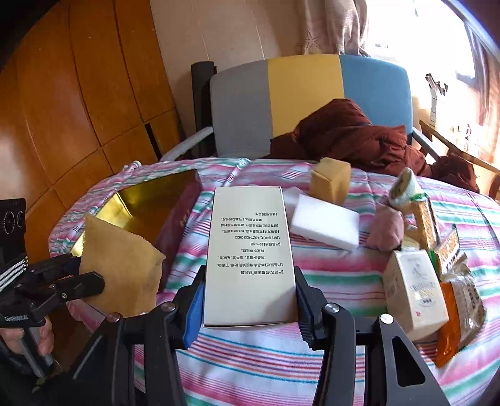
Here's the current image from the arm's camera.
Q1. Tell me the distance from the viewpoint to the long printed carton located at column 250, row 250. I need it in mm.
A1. Depth: 107 millimetres.

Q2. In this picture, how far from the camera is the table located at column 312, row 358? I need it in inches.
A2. That's 5.8 inches.

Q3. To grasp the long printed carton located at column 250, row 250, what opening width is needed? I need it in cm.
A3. roughly 4.8 centimetres

